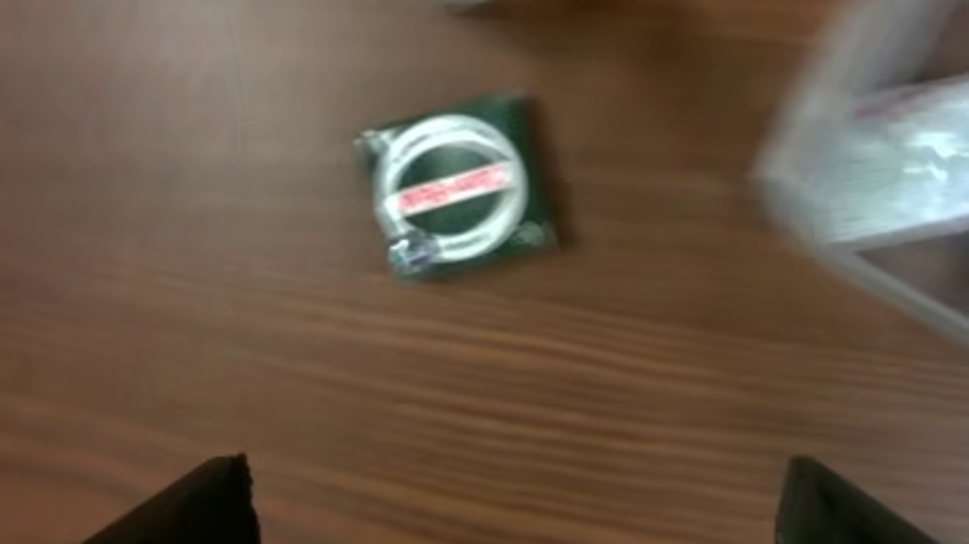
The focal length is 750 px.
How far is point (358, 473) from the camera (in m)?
0.33
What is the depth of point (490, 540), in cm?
33.1
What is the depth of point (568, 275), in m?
0.32
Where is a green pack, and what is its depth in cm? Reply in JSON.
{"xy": [464, 215], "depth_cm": 29.4}
